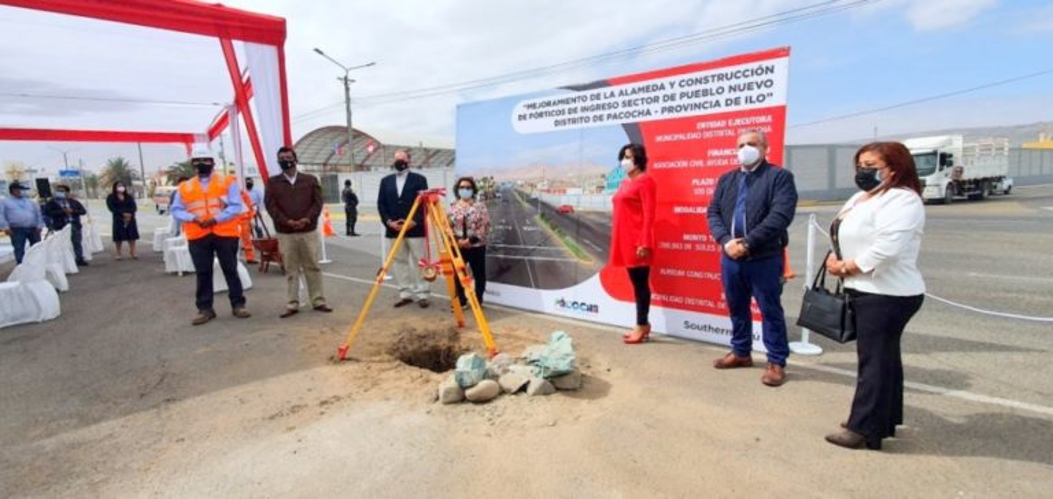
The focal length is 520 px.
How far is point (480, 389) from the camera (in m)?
3.404
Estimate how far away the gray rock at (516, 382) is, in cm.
353.3
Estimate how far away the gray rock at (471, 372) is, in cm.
347.3
